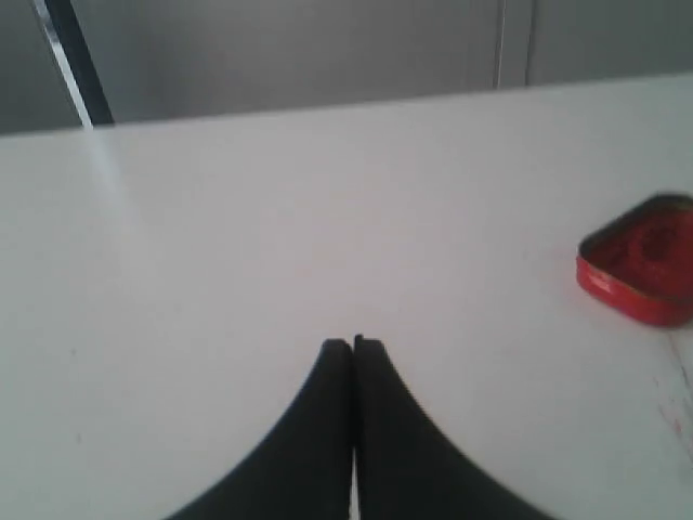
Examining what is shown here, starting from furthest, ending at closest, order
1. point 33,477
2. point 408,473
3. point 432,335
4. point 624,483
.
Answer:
1. point 432,335
2. point 33,477
3. point 624,483
4. point 408,473

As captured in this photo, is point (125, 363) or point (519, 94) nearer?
point (125, 363)

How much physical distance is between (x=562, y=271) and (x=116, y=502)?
0.324 m

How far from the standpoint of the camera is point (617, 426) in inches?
11.37

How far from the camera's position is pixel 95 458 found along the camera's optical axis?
0.977 ft

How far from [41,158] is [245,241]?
36.9 centimetres

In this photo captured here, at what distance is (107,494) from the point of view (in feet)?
0.917

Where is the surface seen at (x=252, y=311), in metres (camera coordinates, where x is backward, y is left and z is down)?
(-0.391, 0.067, 0.055)

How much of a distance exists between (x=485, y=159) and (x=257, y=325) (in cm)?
31.9

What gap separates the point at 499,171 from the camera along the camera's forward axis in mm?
544

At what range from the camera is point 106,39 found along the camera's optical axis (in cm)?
91.3

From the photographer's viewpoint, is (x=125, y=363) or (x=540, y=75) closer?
(x=125, y=363)

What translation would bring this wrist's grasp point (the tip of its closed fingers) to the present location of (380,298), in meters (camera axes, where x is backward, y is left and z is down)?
(-0.271, -0.025, 0.014)

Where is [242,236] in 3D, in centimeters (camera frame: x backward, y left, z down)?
(-47.8, 9.2, 0.1)

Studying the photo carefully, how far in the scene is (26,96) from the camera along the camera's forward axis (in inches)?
36.09

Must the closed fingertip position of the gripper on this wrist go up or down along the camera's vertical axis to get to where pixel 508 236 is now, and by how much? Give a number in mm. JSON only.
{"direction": "up", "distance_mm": 31}

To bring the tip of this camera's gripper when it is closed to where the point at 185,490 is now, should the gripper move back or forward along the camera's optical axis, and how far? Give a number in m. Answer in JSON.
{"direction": "forward", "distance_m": 0.158}

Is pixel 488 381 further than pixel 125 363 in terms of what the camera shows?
No

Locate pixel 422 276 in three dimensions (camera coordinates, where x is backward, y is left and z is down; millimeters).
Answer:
(-407, -60, 31)

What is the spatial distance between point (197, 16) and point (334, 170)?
494 millimetres

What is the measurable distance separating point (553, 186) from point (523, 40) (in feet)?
1.702

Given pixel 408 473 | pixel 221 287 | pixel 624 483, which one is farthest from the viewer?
pixel 221 287

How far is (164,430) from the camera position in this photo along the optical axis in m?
0.310

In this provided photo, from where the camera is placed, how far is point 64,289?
431 mm

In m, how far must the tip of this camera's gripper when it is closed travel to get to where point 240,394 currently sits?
0.227

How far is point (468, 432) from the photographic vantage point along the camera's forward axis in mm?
293
